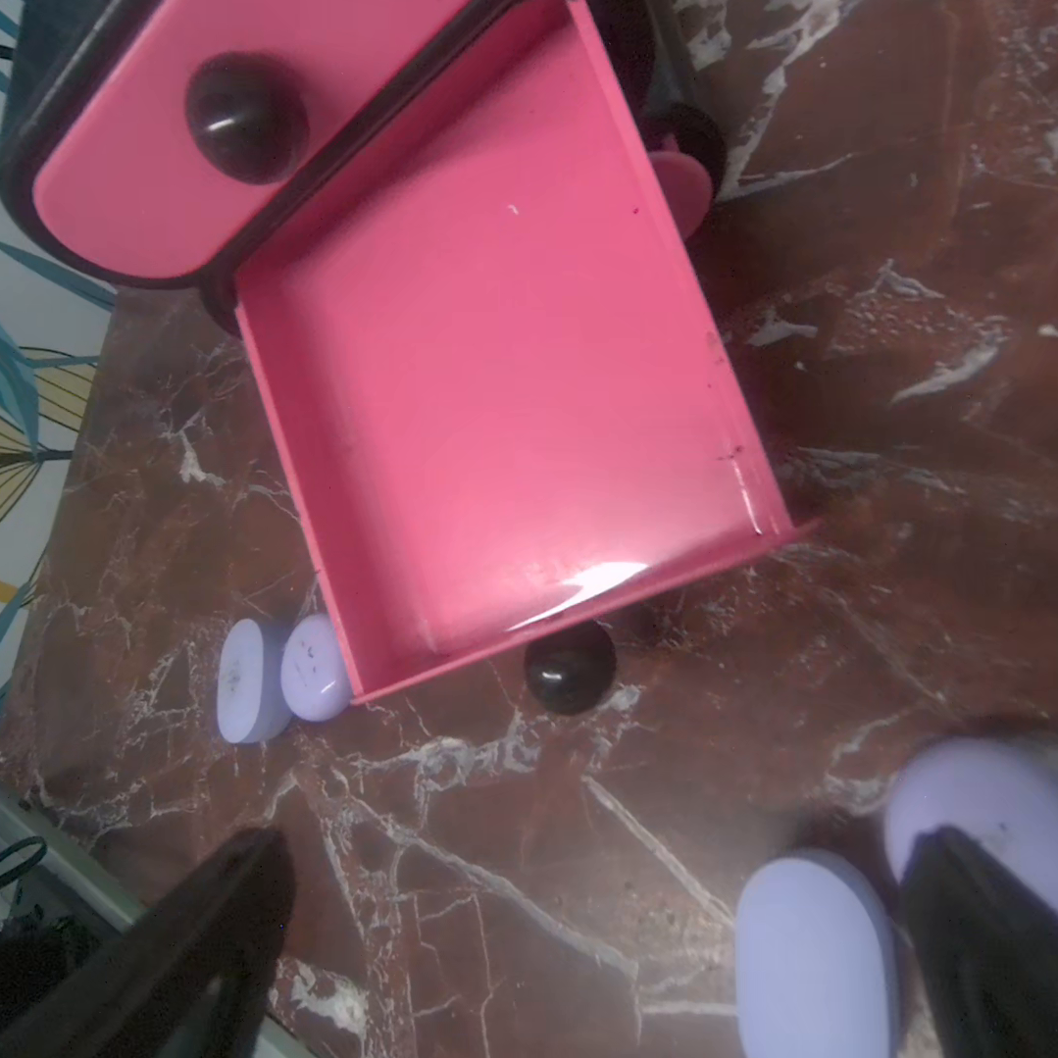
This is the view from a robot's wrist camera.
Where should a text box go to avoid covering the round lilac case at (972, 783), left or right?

Left

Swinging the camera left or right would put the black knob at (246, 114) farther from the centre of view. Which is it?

Right

